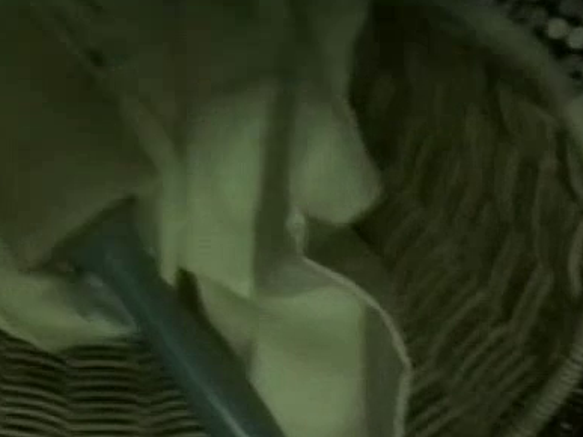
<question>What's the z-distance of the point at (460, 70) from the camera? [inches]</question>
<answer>15.7 in</answer>
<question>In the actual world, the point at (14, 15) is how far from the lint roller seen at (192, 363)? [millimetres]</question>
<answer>153 mm</answer>
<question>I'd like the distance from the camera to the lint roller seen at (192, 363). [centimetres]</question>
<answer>41.9 cm</answer>
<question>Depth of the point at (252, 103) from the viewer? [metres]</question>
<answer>0.420 m</answer>
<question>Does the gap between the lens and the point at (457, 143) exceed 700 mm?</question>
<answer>no</answer>
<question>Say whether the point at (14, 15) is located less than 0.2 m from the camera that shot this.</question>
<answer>no</answer>
